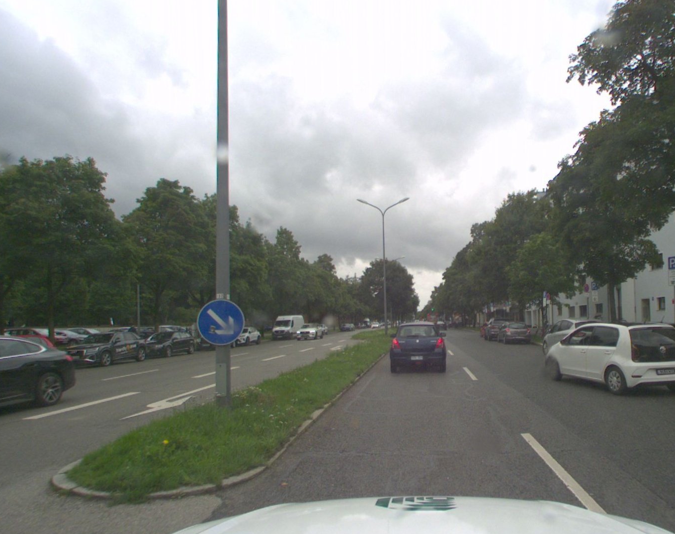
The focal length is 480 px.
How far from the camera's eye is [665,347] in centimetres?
828

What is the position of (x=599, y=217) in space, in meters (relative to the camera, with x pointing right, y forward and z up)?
(10.74, 18.56, 2.03)

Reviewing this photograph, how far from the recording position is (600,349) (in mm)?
9337

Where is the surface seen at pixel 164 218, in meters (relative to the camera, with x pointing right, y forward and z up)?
(-11.26, 35.07, 3.08)

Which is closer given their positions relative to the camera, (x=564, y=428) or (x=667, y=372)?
(x=564, y=428)

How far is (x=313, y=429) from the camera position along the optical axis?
678 centimetres

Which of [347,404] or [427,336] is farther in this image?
[427,336]

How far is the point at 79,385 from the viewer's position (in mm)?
11224

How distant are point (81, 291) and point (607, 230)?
2638 inches

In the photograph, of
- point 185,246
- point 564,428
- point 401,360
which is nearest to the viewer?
point 564,428

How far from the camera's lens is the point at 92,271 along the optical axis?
2397 centimetres

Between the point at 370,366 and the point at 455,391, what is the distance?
5.25 meters

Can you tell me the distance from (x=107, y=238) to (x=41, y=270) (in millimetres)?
4007

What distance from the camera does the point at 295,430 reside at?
632cm

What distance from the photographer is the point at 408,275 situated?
56645 millimetres

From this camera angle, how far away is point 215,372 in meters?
16.4

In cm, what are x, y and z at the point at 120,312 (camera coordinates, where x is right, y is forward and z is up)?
(-3245, 7964, -720)

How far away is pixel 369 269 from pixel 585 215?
41.5 metres

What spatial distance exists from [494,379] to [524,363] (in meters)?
5.12

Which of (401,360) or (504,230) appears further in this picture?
(504,230)

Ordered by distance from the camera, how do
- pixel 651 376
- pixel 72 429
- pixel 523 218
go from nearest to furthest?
pixel 72 429 < pixel 651 376 < pixel 523 218

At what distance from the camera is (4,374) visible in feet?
31.0

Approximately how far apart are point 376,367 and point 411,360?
2828 mm
